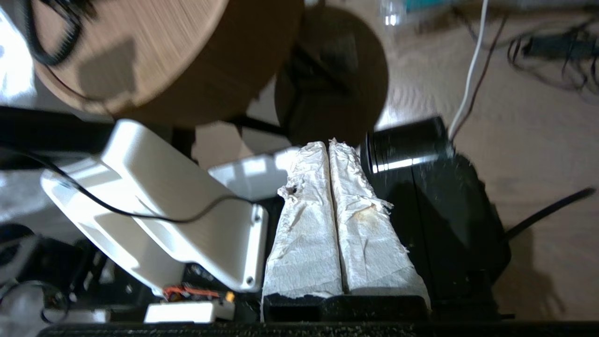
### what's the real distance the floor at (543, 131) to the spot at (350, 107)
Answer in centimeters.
45.4 centimeters

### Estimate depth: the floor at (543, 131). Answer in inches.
26.6 inches

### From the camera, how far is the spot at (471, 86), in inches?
28.7 inches

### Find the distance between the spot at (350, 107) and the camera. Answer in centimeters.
84.6 centimeters

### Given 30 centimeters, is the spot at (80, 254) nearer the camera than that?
no

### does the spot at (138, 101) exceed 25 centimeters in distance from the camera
yes

